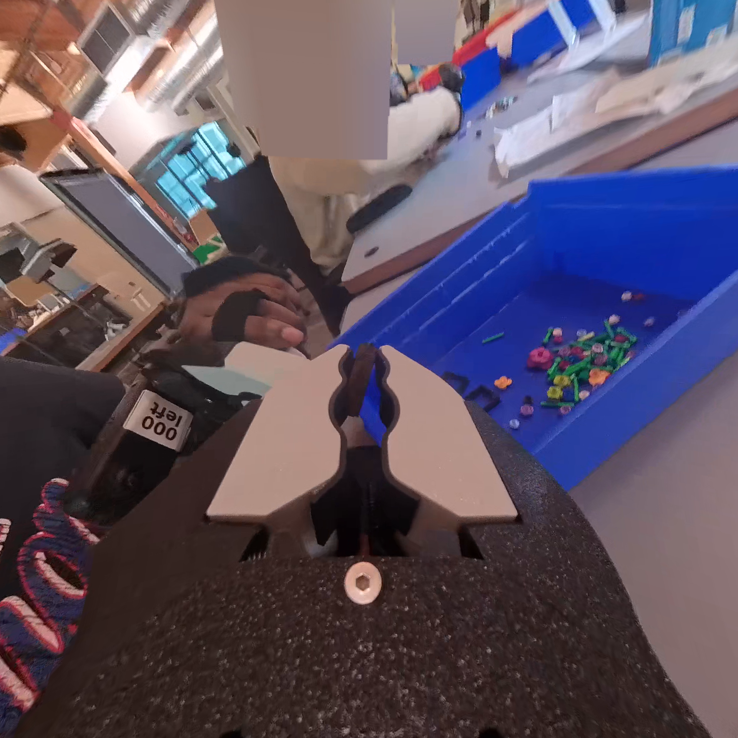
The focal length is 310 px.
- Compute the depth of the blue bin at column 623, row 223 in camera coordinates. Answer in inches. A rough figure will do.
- 11 inches or so.
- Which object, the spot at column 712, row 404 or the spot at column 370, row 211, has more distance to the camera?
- My answer is the spot at column 370, row 211.
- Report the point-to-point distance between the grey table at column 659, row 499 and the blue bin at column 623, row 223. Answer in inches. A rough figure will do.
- Approximately 9 inches.
